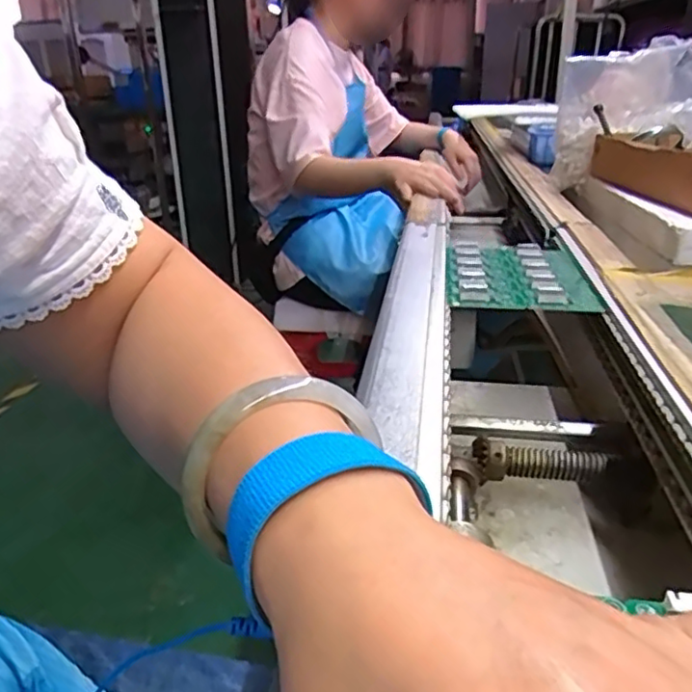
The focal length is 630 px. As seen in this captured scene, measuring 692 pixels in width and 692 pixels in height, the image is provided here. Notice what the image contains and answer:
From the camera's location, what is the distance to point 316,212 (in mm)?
1492

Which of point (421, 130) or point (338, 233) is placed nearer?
point (338, 233)

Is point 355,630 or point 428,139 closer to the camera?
point 355,630

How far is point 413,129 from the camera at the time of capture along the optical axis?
1800 mm

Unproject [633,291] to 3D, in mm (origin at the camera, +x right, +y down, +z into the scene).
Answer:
(238, -45, 519)

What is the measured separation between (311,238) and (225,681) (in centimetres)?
118.2

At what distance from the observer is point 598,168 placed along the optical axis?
950mm

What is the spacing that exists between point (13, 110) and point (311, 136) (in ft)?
3.660

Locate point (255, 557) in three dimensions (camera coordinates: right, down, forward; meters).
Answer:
(-0.023, 0.054, 0.160)

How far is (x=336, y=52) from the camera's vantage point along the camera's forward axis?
1.556 m

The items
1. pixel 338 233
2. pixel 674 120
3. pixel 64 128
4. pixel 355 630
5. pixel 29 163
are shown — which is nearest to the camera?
pixel 355 630

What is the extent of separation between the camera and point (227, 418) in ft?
0.659

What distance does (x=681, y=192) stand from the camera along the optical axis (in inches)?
26.38

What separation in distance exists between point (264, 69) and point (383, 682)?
149.5 centimetres

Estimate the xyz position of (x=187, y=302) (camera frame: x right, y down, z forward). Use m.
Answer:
(-0.071, -0.020, 0.282)

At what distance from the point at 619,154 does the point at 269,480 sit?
0.845m

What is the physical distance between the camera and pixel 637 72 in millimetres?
1049

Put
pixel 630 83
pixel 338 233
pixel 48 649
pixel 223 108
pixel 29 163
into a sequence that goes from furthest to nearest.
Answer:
pixel 223 108 > pixel 338 233 > pixel 630 83 > pixel 48 649 > pixel 29 163

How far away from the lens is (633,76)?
1054 mm

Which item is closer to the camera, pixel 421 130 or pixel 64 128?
pixel 64 128

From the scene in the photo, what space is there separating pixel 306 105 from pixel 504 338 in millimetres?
634

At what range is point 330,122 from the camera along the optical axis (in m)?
1.430

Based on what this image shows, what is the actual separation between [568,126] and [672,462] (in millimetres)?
809
